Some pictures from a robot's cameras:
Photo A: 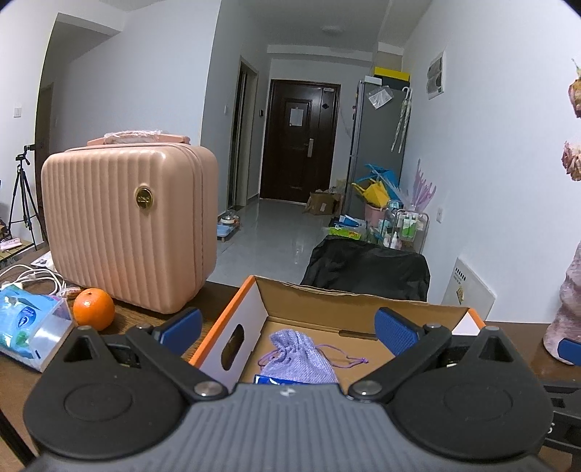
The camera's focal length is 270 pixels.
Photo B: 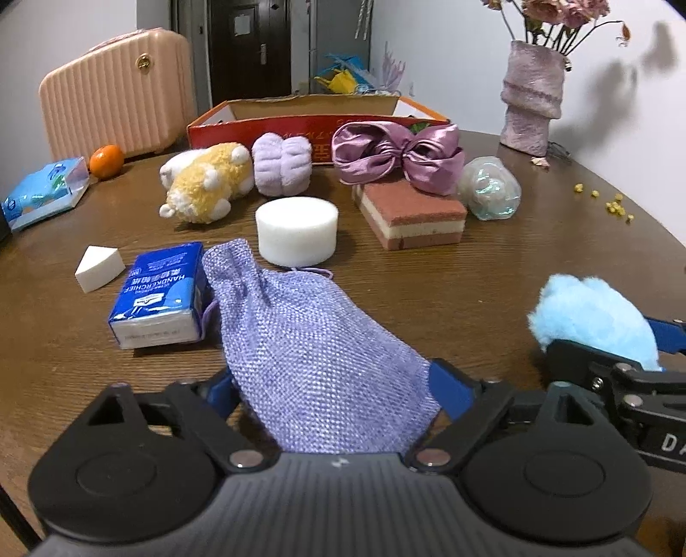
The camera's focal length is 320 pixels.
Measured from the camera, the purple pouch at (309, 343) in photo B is 12.8 cm away.
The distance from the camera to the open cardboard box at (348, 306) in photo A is 36.8 cm.
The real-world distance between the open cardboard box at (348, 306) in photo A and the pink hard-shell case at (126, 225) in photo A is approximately 32.1 cm.
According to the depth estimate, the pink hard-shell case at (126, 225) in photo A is 31.0 cm from the camera.
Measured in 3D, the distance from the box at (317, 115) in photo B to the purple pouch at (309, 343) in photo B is 31.2 cm.
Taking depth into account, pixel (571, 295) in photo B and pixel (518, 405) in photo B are 9.1 cm apart.
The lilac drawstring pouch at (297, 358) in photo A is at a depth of 27.2 cm.
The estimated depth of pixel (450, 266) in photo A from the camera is 133.1 cm.
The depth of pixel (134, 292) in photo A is 34.5 cm.
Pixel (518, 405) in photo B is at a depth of 7.9 cm.
